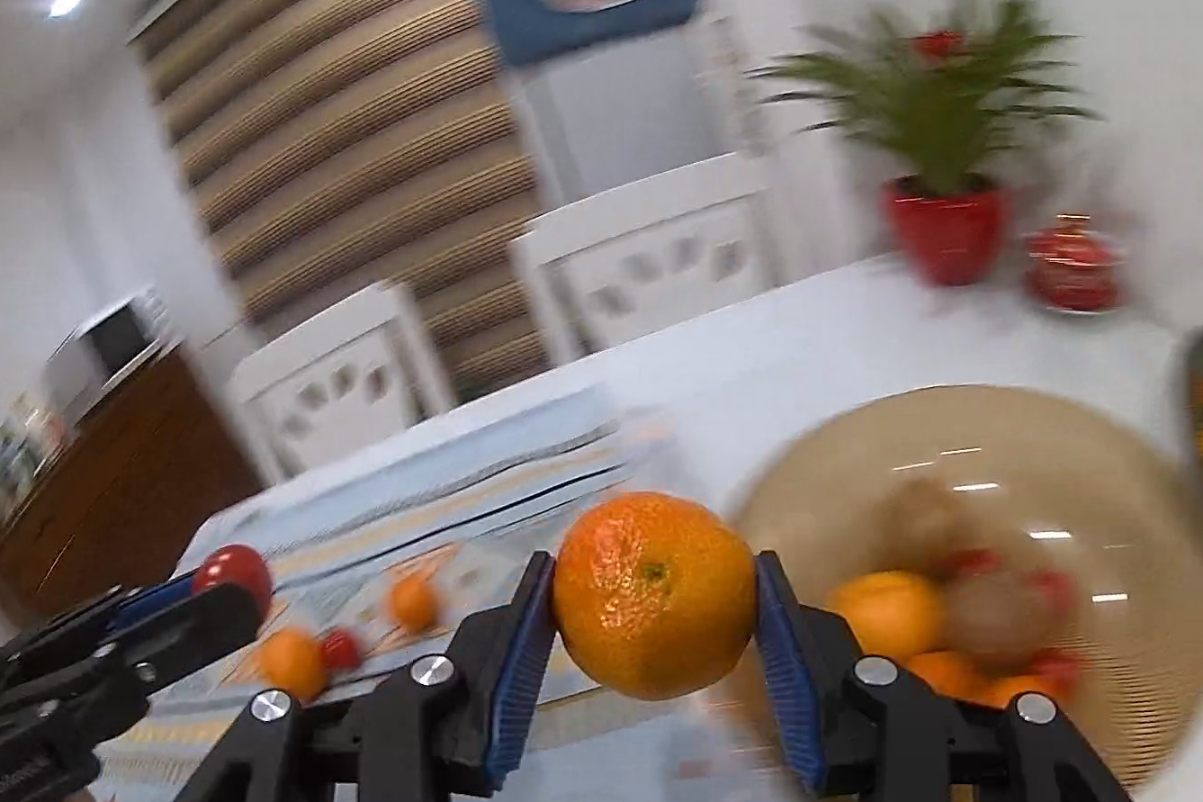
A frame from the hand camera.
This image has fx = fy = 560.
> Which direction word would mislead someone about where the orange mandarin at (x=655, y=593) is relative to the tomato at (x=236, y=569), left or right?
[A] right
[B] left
B
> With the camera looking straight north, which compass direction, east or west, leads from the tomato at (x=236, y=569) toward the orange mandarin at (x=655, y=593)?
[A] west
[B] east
B
